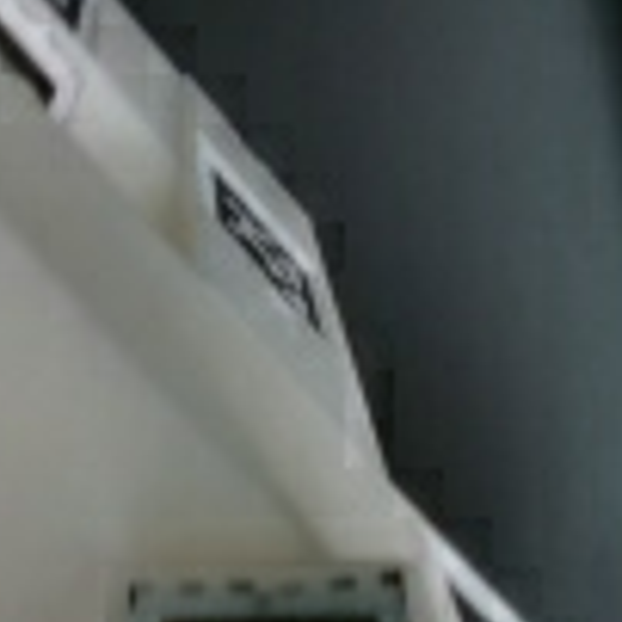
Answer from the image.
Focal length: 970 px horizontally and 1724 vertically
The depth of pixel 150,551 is 10.2 cm.
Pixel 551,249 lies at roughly 20.6 cm from the camera.
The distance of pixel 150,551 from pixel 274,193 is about 9.2 cm.
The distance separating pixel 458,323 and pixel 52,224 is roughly 12.0 cm.
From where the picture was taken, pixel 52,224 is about 10.1 cm away.
